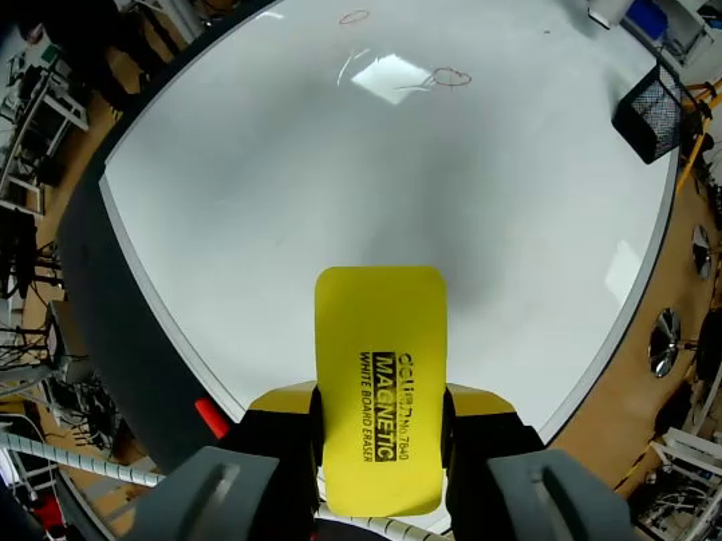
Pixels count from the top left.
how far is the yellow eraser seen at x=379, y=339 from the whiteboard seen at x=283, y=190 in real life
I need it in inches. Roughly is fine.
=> 6 inches.
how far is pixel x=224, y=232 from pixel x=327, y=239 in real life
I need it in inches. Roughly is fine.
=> 4 inches.
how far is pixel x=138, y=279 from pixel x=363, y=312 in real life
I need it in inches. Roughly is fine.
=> 10 inches.
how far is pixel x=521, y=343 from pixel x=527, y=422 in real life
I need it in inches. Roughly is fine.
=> 3 inches.
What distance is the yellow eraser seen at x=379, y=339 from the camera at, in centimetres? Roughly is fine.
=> 10 centimetres.
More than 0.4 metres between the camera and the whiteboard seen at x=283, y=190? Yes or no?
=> No.
